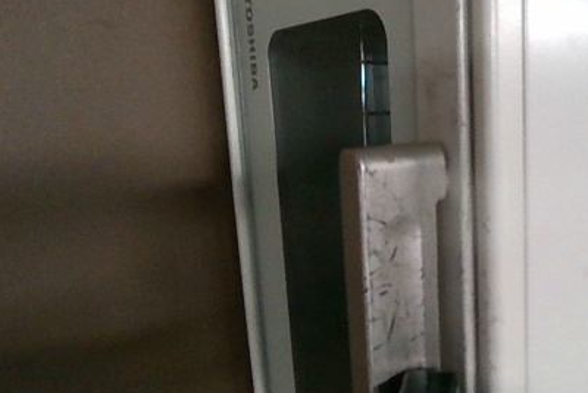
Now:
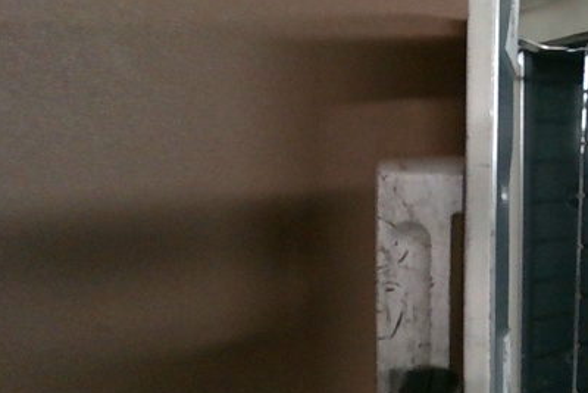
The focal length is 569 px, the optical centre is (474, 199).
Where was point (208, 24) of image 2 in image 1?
out of view
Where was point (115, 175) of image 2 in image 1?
out of view
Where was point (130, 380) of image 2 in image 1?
out of view
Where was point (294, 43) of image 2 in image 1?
out of view
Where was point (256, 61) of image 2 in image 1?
out of view
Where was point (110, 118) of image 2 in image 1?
out of view
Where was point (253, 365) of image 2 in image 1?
out of view
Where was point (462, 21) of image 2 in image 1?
out of view
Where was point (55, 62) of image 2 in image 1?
out of view
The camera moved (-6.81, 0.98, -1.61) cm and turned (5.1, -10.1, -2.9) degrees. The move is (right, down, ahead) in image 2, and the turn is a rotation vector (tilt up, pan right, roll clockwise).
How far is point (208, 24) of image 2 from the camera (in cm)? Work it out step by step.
In image 1: out of view, so can't triangulate
Depth by eye ≈ 25.7 cm
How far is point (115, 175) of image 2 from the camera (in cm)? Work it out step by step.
In image 1: out of view, so can't triangulate
Depth by eye ≈ 24.2 cm
